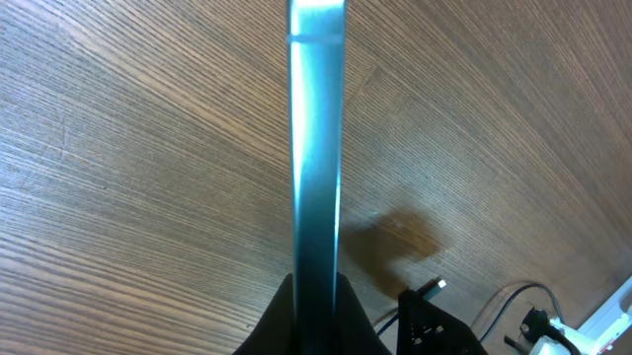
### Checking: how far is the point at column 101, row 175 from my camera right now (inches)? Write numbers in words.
eight inches

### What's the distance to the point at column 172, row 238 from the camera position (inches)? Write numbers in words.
nine inches

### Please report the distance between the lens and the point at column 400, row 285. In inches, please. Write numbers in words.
thirteen inches

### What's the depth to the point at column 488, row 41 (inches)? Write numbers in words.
ten inches

